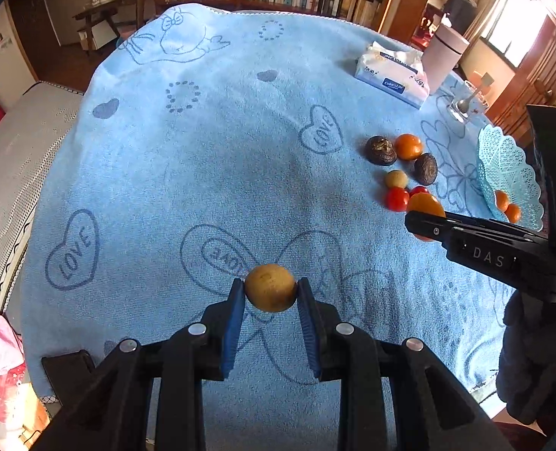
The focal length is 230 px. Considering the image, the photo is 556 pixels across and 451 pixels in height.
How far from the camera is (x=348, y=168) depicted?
0.249 m

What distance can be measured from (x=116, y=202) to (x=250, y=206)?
0.134 m

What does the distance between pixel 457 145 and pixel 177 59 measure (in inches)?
18.69

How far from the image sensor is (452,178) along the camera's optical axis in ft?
0.884

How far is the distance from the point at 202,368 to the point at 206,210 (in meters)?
0.168

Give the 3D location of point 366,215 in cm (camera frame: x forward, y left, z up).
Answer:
(23.2, -9.3, 1.1)

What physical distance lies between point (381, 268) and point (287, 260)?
0.096 m

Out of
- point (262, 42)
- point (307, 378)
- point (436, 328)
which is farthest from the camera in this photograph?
point (262, 42)

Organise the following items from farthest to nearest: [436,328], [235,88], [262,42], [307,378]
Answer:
[262,42]
[235,88]
[436,328]
[307,378]

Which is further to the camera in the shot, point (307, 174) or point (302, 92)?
point (302, 92)

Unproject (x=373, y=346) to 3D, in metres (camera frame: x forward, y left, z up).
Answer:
(0.066, -0.032, -0.040)

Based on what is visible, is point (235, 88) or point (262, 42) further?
point (262, 42)

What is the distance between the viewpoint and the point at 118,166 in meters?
0.191

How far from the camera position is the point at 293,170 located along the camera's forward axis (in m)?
0.237

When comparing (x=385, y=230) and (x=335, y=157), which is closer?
(x=385, y=230)

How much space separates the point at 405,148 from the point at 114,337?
1.212 feet

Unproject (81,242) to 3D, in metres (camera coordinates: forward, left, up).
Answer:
(0.156, 0.178, -0.016)

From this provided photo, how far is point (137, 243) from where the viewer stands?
185mm

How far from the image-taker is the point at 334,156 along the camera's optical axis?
0.827 feet

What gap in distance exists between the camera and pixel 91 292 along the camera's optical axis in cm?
15.1

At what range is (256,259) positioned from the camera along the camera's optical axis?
203 millimetres

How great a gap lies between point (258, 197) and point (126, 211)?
0.130 meters

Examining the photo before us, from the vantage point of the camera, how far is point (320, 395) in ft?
0.533
